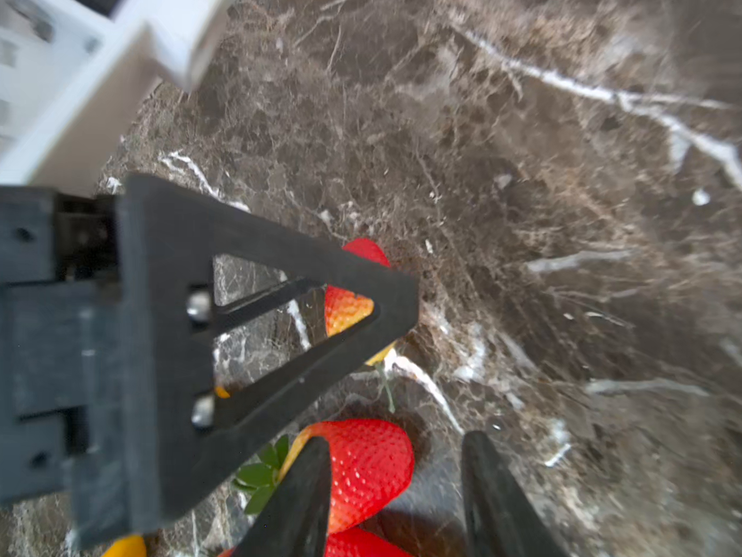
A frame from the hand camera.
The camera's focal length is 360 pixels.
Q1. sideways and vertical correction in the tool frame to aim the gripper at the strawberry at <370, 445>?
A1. Left 10 mm, down 55 mm.

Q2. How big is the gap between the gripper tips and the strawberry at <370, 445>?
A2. 69 mm.

